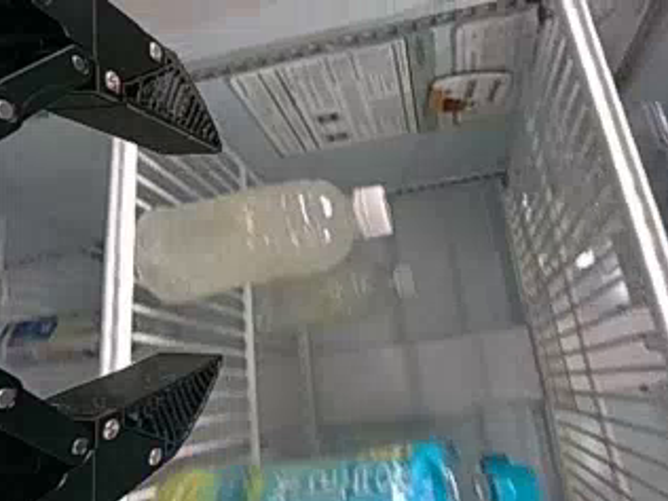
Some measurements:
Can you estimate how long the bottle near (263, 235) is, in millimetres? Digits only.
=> 154
